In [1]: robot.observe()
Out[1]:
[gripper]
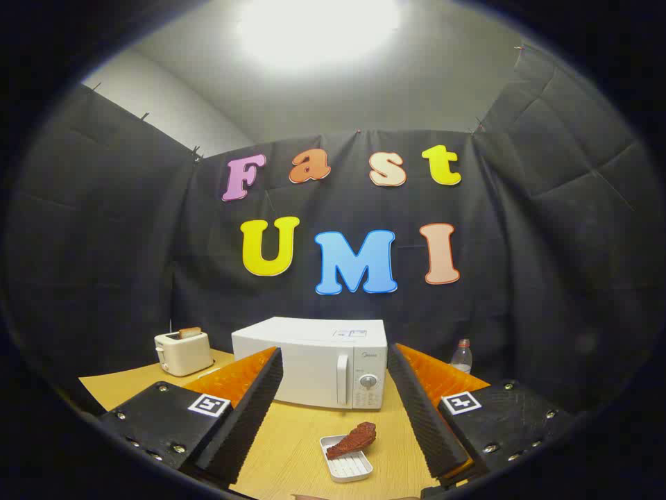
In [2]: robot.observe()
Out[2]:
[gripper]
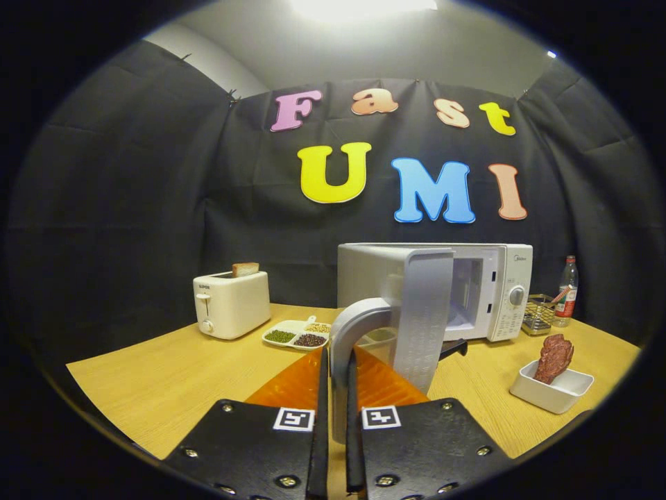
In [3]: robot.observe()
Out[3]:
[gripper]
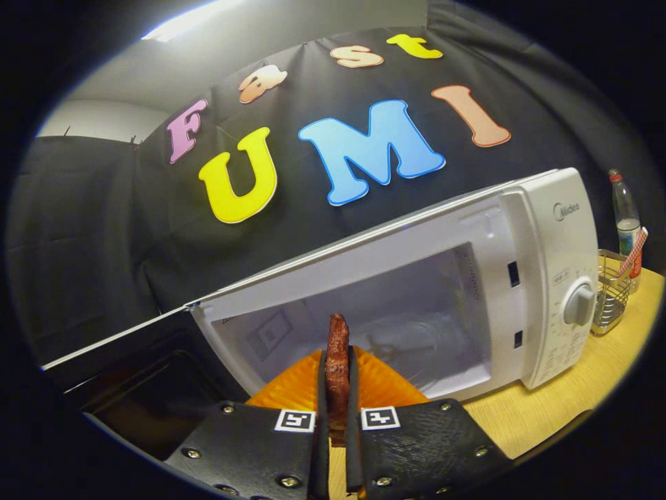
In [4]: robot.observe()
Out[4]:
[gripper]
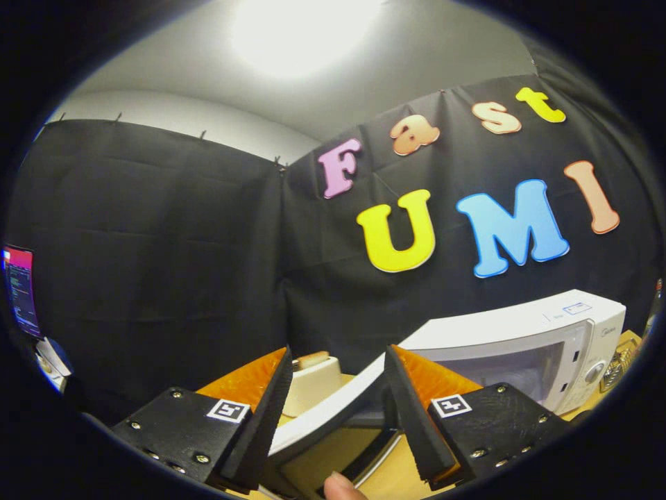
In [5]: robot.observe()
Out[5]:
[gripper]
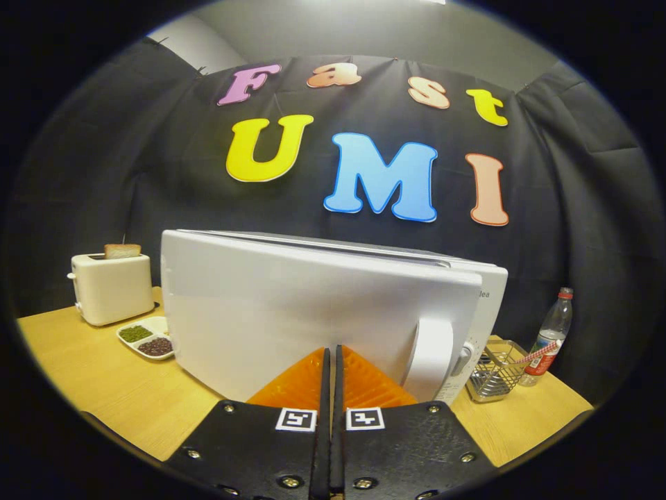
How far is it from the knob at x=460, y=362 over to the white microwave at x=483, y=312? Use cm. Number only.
6.1
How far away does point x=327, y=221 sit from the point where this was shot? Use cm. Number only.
63.6
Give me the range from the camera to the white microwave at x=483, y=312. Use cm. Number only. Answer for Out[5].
18.1
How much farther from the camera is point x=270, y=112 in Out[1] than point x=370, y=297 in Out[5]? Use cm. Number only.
193.1
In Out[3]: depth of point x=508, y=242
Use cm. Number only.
11.7
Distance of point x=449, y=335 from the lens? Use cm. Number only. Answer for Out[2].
38.8
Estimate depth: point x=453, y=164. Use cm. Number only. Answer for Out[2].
78.1
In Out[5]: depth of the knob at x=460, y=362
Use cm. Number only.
17.3
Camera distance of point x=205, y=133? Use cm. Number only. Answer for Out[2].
85.1
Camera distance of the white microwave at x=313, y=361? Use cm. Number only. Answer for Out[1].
46.1
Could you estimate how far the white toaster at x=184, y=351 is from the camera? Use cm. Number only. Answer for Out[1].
58.2
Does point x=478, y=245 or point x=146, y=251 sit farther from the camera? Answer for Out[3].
point x=146, y=251
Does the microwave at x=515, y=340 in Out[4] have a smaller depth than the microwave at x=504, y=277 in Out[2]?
Yes.
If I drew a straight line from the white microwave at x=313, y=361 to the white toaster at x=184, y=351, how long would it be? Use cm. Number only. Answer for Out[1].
49.2
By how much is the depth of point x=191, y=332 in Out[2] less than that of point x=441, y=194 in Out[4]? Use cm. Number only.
26.9
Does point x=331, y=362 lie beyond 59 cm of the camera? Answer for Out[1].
No.
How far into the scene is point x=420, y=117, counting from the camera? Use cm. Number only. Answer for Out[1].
198.2
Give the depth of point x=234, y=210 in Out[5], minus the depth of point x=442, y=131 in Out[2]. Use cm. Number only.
-14.1
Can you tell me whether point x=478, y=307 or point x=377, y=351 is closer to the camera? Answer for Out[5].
point x=377, y=351
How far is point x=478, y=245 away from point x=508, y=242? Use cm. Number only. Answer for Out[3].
2.5
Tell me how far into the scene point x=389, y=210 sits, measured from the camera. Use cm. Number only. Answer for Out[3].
54.2
